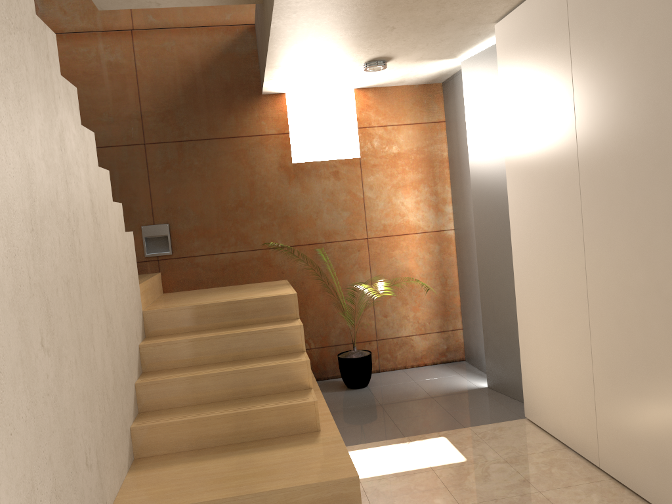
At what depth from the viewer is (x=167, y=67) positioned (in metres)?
4.83

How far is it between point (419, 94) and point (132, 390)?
3419mm

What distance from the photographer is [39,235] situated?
2130 millimetres

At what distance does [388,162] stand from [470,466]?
2.82 metres

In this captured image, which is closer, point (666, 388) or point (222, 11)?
point (666, 388)

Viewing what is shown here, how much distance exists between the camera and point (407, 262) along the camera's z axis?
17.1ft

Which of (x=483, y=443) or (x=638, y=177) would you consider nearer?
(x=638, y=177)

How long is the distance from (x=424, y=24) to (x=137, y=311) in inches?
99.7

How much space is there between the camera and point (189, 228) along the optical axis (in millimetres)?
4916

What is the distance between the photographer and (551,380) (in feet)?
11.0

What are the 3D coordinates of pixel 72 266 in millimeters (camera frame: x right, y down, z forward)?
(-1124, 60, 2484)

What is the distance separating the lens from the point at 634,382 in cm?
260

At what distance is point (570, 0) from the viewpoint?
109 inches

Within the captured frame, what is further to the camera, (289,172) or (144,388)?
(289,172)

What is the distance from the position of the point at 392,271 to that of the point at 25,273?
360 cm

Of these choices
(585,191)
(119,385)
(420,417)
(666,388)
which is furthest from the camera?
(420,417)

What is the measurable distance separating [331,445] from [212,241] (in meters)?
2.37

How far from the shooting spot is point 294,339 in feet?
12.6

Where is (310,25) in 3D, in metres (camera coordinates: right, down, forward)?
(-0.15, -1.28, 3.30)

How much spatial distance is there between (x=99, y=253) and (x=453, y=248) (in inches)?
128

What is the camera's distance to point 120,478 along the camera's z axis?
9.50ft

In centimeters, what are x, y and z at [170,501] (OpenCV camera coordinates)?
(-76, 115, 269)

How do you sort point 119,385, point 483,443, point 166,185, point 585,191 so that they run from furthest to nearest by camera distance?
point 166,185
point 483,443
point 119,385
point 585,191
